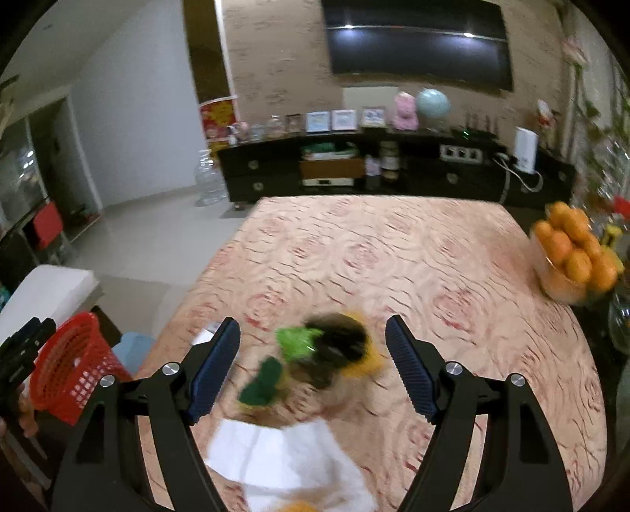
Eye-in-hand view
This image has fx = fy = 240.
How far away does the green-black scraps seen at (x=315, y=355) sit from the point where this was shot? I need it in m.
About 0.215 m.
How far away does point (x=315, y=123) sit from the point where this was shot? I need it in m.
About 1.194 m.
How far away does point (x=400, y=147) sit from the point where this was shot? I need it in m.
About 1.210 m.
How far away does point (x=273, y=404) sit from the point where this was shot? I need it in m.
About 0.217 m.
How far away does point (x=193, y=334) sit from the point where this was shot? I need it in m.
About 0.301 m.
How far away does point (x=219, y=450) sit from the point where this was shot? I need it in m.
About 0.173 m.
